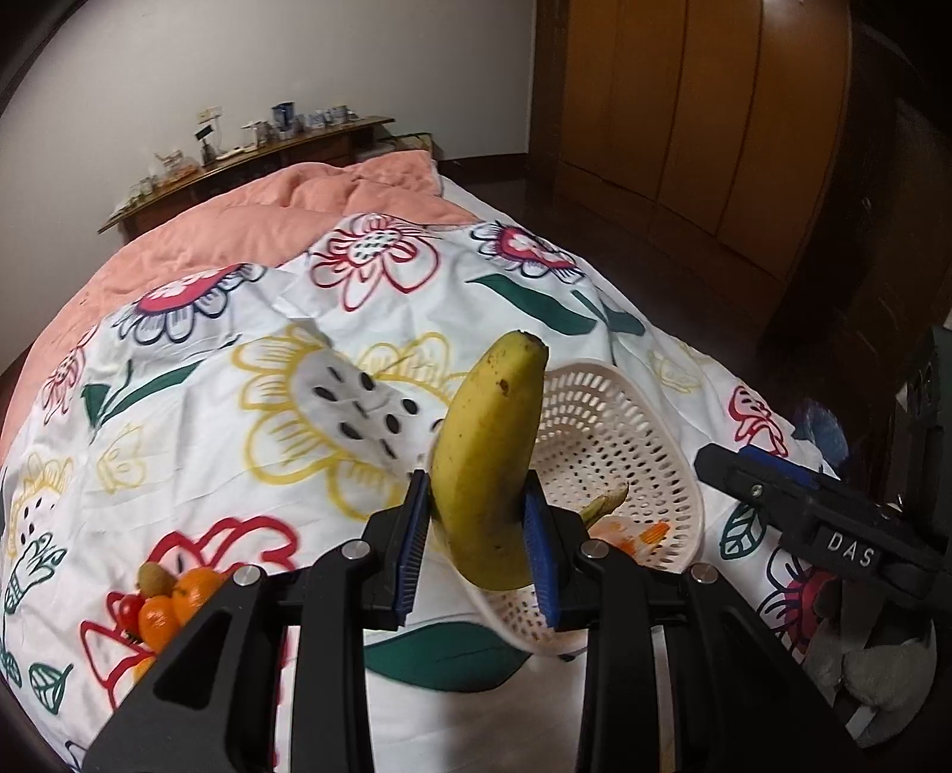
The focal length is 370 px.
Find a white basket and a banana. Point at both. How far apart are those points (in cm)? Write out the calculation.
White basket: at (603, 439), depth ≈ 27.9 cm
Banana: at (491, 425), depth ≈ 9.5 cm
Gap in the image plane ≈ 10.4 cm
Depth gap = 27.9 − 9.5 = 18.4 cm
Straight-line distance = √(gap in the image plane² + depth gap²) = √(10.4² + 18.4²) = 21.1 cm
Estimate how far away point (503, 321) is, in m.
0.38
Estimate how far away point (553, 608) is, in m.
0.07
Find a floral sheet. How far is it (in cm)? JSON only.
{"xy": [239, 414], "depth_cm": 21.0}
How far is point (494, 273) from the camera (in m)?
0.42
